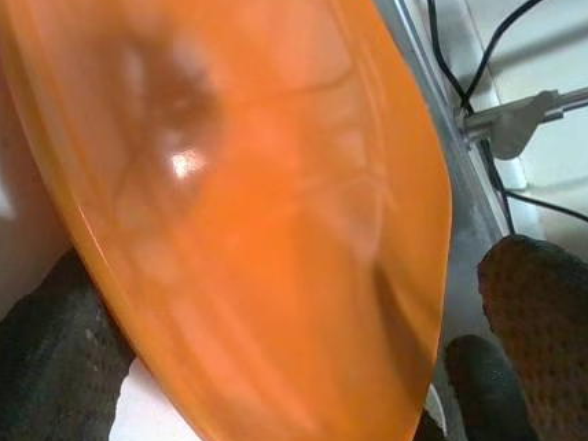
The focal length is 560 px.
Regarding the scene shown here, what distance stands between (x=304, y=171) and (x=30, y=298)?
124mm

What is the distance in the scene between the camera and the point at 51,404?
63mm

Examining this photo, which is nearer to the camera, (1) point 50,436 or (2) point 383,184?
(1) point 50,436

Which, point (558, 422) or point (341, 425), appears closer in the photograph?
point (558, 422)

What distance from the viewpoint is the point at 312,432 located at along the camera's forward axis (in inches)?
4.93

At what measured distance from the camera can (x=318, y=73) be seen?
0.21m

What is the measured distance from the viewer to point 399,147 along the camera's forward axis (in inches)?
9.59

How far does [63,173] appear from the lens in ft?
0.23

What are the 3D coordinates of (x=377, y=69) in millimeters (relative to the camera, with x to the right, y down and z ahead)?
(36, -65, 243)

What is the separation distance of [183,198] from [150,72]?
0.100ft

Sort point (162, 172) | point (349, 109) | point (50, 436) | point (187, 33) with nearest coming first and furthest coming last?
point (50, 436) → point (162, 172) → point (187, 33) → point (349, 109)

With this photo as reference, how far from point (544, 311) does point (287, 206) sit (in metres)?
0.09

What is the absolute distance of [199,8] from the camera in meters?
0.15

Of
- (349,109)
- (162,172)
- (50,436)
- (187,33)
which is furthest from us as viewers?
(349,109)

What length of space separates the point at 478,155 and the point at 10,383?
0.56 meters

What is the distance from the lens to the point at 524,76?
54.0 centimetres

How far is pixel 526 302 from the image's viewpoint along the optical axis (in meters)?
0.09

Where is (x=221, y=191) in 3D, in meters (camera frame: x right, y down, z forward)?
(-0.018, -0.007, 0.139)

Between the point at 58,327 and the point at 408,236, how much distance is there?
17.7cm

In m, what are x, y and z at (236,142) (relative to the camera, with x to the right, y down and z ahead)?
(-0.016, -0.021, 0.154)

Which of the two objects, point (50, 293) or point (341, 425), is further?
point (341, 425)

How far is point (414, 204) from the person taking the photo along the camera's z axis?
0.781ft

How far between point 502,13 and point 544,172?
21.8 cm
